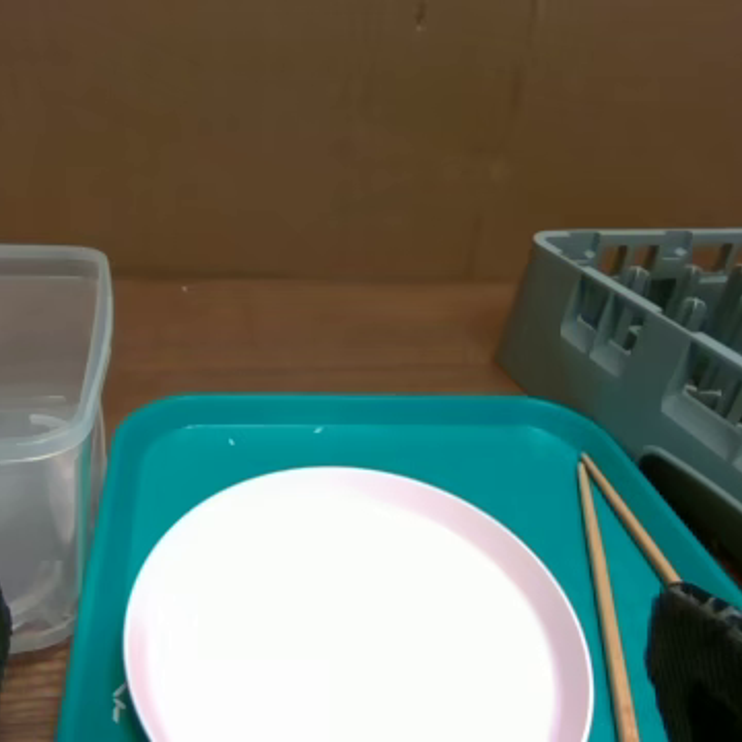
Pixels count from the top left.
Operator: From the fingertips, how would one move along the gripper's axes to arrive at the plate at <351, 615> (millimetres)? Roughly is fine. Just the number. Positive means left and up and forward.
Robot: [-9, -151, 145]
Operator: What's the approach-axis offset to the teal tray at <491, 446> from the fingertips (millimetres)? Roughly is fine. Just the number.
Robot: 289
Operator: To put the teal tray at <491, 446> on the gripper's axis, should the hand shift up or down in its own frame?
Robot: down
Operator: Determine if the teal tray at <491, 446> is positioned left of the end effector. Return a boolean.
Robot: False
